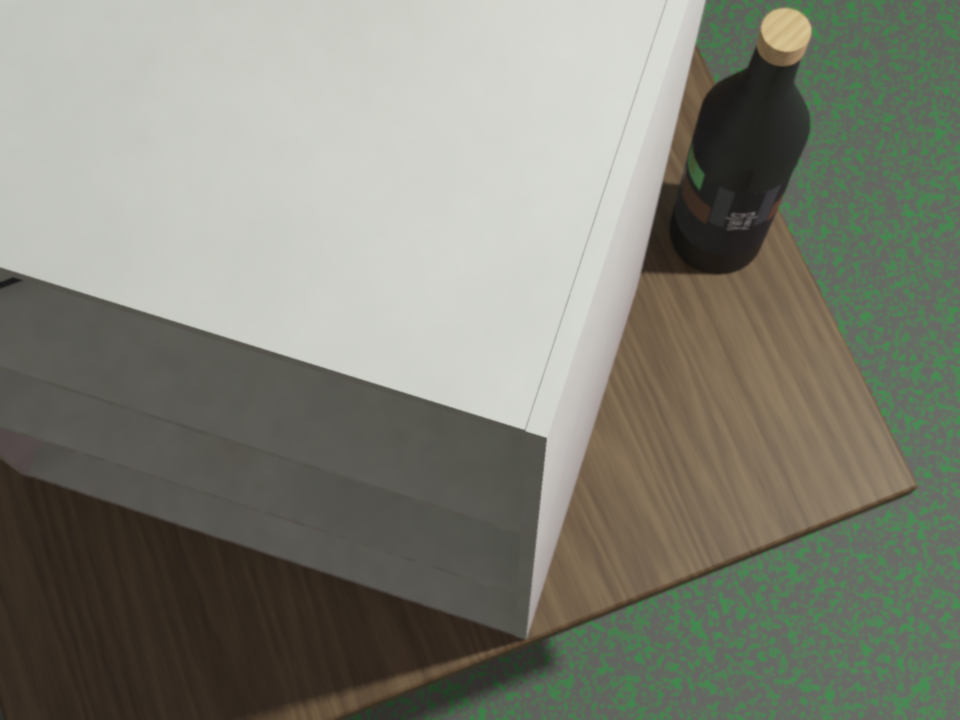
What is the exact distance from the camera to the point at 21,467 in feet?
3.50

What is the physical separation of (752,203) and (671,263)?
14.1cm

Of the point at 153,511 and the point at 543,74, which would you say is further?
the point at 153,511

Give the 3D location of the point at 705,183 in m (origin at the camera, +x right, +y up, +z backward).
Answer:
(0.160, 0.125, -1.005)

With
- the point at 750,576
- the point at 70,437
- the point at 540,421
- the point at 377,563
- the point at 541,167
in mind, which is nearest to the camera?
the point at 540,421

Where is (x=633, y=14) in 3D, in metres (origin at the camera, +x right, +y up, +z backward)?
(0.062, 0.140, -0.575)

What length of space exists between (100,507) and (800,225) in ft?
3.55

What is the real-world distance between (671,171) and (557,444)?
0.60m

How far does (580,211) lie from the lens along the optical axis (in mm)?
547

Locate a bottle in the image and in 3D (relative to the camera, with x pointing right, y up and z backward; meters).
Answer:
(743, 152), at (0.176, 0.138, -0.948)

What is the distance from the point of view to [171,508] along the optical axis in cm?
107.2

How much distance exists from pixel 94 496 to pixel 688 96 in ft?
1.90

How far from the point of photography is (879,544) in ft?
5.62

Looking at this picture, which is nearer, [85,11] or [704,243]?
[85,11]

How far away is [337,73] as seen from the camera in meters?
0.57

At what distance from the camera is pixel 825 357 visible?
111.0cm

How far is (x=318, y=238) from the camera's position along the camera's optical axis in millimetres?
546

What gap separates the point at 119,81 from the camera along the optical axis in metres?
0.57
